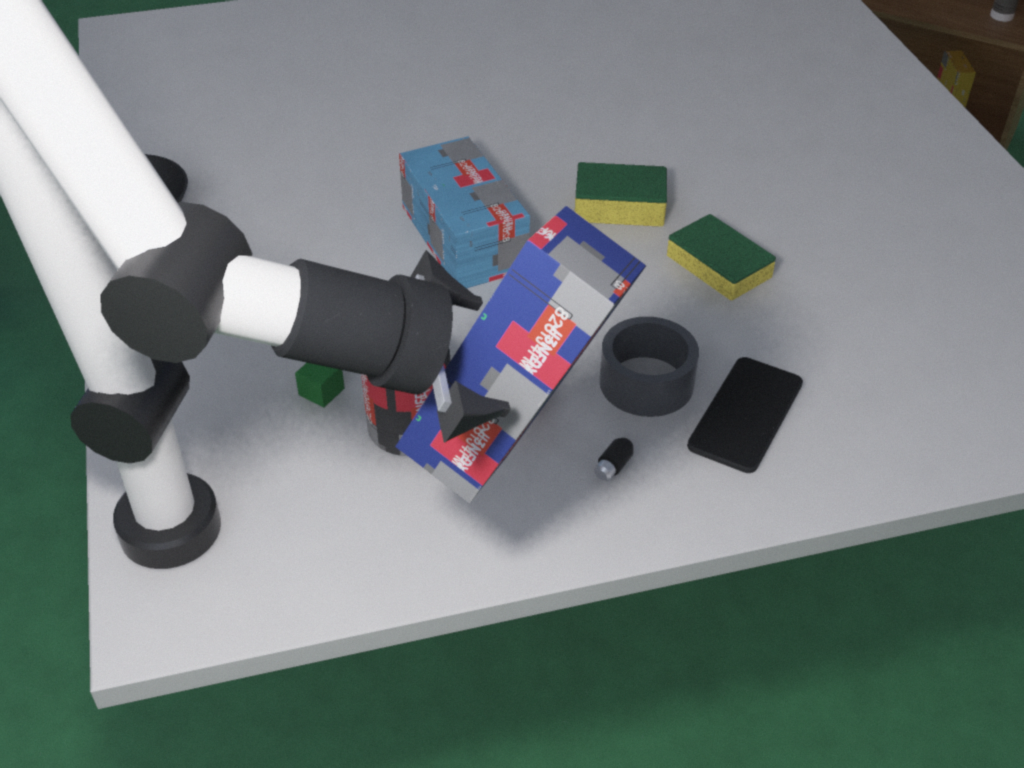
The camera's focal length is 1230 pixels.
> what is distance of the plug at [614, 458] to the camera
about 1.15 m
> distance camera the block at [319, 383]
about 1.20 m
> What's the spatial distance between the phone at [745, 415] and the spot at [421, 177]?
about 0.45 m
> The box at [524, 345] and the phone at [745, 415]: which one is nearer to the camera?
the box
